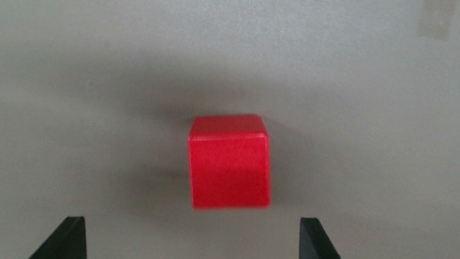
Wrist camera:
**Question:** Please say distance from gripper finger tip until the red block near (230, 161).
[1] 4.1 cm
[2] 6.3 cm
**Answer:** [2]

